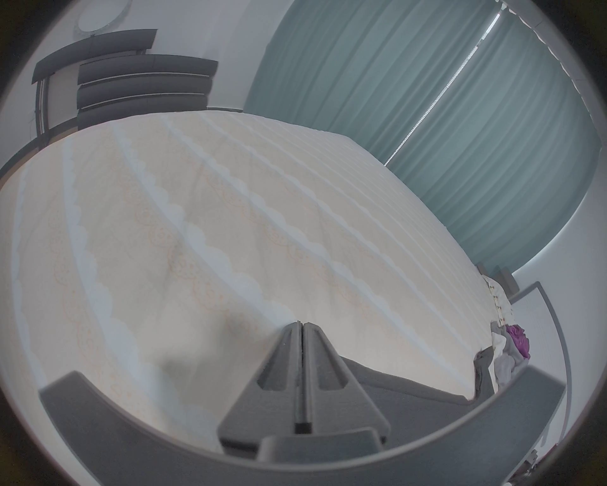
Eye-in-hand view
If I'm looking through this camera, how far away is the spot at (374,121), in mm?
1003 millimeters from the camera.
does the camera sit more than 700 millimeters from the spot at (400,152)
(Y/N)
Y
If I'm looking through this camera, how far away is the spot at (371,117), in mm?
The spot at (371,117) sits about 1001 millimeters away.
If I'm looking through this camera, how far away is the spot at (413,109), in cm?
Close to 81.3 centimeters.
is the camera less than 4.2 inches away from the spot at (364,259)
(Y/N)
N
